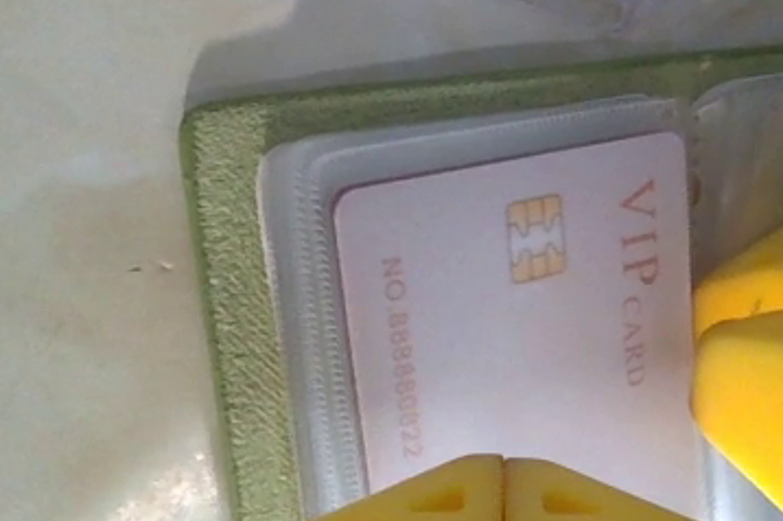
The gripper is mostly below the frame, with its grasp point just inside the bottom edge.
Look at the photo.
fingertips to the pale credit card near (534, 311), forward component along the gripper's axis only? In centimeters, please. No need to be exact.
3 centimeters or so.
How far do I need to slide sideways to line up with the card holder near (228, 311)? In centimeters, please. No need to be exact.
Maybe 3 centimeters to the left.
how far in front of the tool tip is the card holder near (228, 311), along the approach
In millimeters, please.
20 millimeters along the approach axis.
